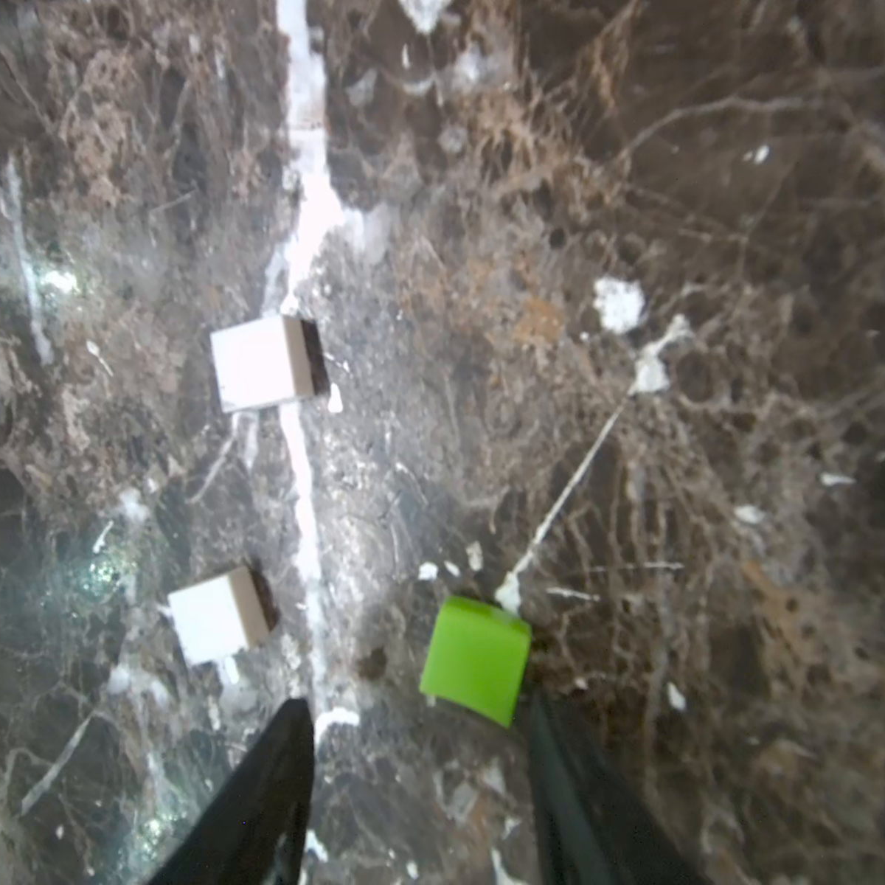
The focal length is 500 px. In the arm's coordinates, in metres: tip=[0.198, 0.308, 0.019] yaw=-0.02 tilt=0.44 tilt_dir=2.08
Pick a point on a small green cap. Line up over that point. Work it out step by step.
Small green cap: pixel (477, 656)
Going straight down, the gripper lands at: (438, 691)
Gap right in the image ≈ 0.009 m
Gap up in the image ≈ 0.012 m
Image right, in the arm's axes = (cos(yaw), sin(yaw)) = (cos(-0.02), sin(-0.02)) = (1.000, -0.020)
Image up, in the arm's axes = (-sin(yaw), cos(yaw)) = (0.020, 1.000)
Move = gap right * image right + gap up * image up = 0.009 * (1.000, -0.020) + 0.012 * (0.020, 1.000) = (0.009, 0.012) m
New position = tip + move = (0.198, 0.308) + (0.009, 0.012) = (0.207, 0.320) m
Length of the move = sqrt(0.009^2 + 0.012^2) = 0.015 m
Lined up before moving (within 0.02 m)? 0.015 < 0.02, so yes
